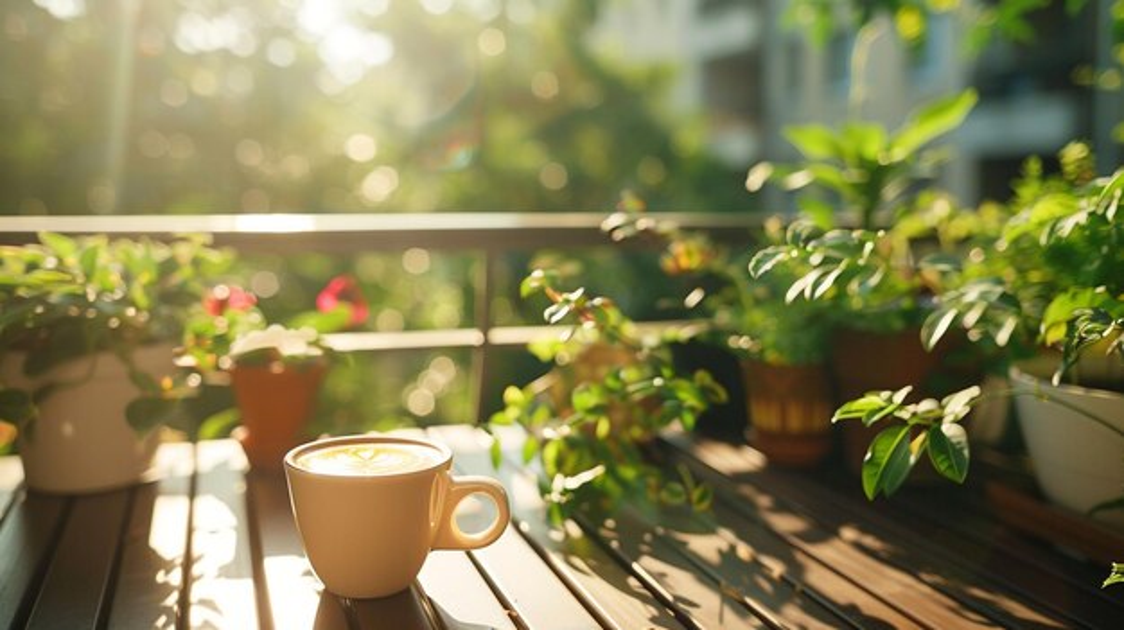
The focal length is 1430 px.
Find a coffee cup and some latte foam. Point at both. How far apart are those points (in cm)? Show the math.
Coffee cup: at (381, 510), depth ≈ 79.2 cm
Latte foam: at (368, 458), depth ≈ 82.9 cm
Gap in the image plane ≈ 2.8 cm
Depth gap = 82.9 − 79.2 = 3.7 cm
Total distance = √(gap in the image plane² + depth gap²) = √(2.8² + 3.7²) = 4.6 cm
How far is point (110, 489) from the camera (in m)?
1.01
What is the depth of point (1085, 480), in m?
0.91
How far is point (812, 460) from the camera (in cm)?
110.3
